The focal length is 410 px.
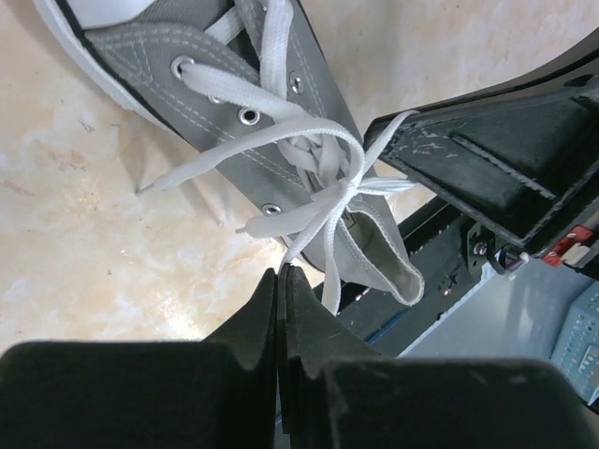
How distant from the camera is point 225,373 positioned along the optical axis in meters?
0.03

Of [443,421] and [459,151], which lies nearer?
[443,421]

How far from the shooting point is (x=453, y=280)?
0.41 metres

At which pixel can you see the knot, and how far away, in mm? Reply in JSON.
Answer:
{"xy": [346, 187], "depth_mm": 155}

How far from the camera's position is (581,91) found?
147 mm

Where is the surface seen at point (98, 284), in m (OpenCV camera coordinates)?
(-0.104, 0.031, 0.205)

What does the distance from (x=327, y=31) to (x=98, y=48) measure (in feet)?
0.43

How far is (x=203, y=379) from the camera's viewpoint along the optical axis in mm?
32

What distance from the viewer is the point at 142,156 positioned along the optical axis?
19.2cm

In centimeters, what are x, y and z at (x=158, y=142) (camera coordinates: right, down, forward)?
(-6.9, -4.0, 19.4)

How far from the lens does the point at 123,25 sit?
0.423 feet

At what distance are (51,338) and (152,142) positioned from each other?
114 mm

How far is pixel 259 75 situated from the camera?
152 mm

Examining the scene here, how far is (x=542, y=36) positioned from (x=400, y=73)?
169mm

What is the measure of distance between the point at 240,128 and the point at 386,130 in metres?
0.06

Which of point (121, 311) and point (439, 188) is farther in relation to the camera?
point (121, 311)

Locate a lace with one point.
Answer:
(307, 219)

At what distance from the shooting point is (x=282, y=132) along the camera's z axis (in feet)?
0.49

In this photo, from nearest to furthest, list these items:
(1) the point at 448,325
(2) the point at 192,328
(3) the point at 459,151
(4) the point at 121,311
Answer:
(3) the point at 459,151 → (4) the point at 121,311 → (2) the point at 192,328 → (1) the point at 448,325
